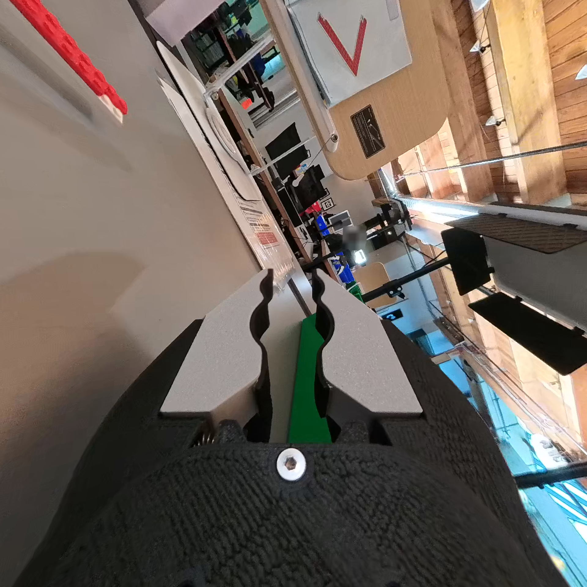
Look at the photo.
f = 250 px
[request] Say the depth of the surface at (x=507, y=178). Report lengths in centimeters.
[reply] 355.4
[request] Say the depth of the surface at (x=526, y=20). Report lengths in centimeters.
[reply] 231.9
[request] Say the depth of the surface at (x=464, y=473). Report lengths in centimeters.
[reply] 5.2
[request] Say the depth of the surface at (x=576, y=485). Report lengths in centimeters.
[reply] 433.2
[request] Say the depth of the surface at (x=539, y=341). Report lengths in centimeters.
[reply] 43.1
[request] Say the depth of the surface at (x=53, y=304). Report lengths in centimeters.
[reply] 9.5
